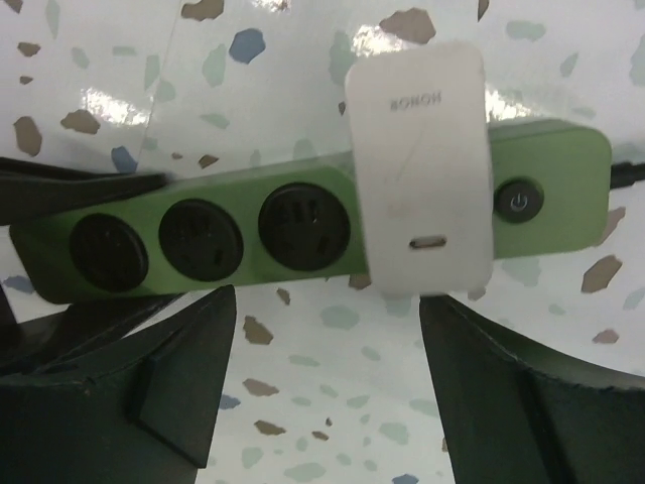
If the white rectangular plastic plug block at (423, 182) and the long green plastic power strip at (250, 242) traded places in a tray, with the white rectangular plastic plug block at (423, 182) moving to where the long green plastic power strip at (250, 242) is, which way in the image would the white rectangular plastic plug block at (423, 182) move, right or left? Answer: left
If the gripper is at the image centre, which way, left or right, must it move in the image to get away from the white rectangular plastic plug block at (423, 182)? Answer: left
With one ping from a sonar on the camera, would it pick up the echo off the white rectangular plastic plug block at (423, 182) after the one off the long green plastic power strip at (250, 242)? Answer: no
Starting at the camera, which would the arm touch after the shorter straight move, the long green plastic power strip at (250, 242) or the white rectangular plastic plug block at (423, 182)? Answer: the white rectangular plastic plug block
